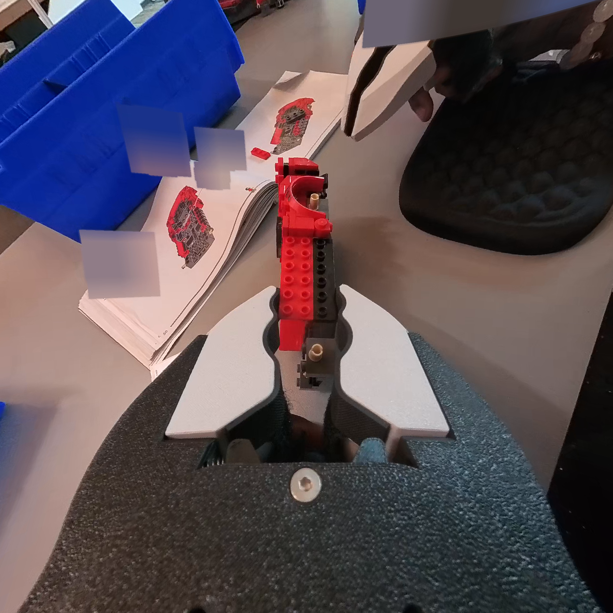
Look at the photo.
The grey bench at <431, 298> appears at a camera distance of 16.8 centimeters.
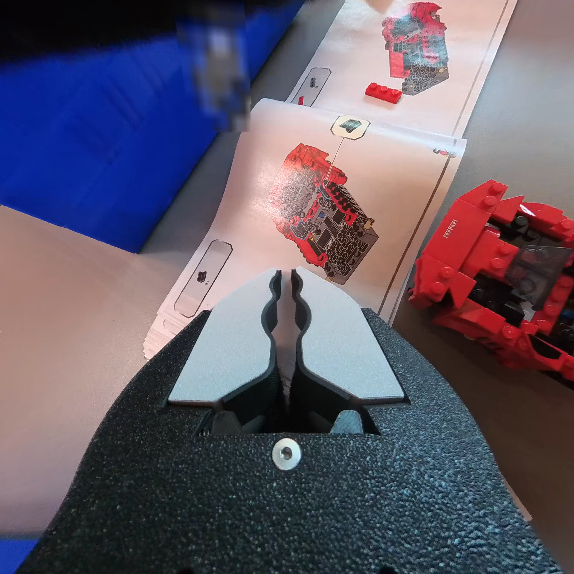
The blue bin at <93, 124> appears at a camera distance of 11.2 centimeters.
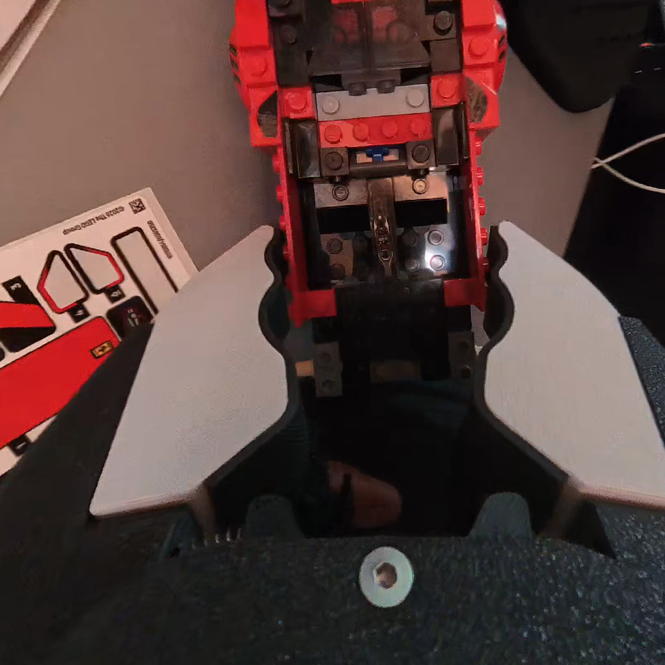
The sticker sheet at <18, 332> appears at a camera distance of 11.8 centimeters.
